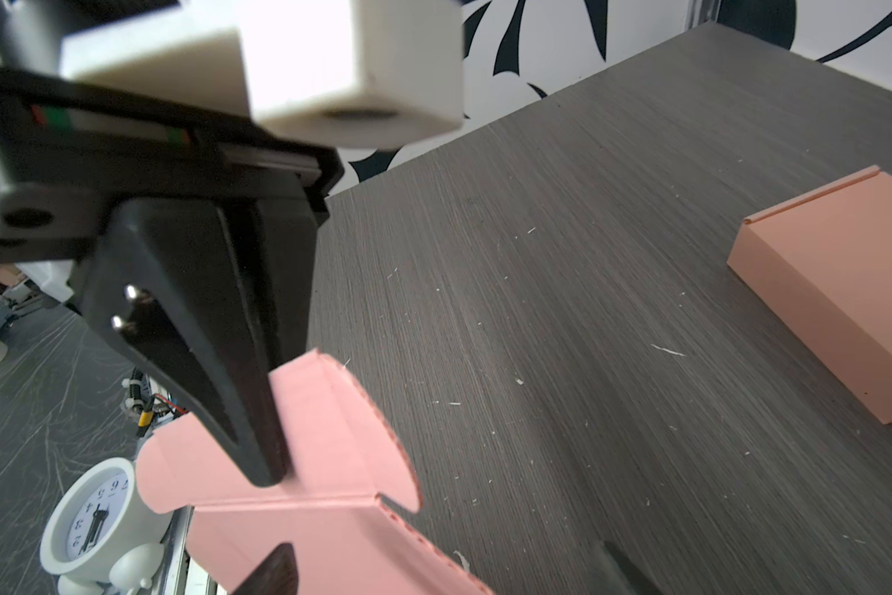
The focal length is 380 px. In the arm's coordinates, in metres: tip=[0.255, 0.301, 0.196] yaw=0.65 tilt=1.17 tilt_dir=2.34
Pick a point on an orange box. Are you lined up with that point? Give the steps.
Orange box: at (883, 277)
Going straight down, the gripper lands at: (443, 563)
Offset right in the image: about 0.254 m
Offset up in the image: about 0.160 m
Image right, in the arm's axes = (cos(yaw), sin(yaw)) = (cos(0.65), sin(0.65)) = (0.796, 0.605)
Image up, in the arm's axes = (-sin(yaw), cos(yaw)) = (-0.605, 0.796)
Move = offset right * image right + offset up * image up = 0.254 * (0.796, 0.605) + 0.160 * (-0.605, 0.796) = (0.105, 0.281) m
Target = tip + move = (0.255, 0.301) + (0.105, 0.281) = (0.360, 0.582) m
Distance to move = sqrt(0.105^2 + 0.281^2) = 0.300 m
Lined up (within 0.02 m)? 0.300 >= 0.02, so no
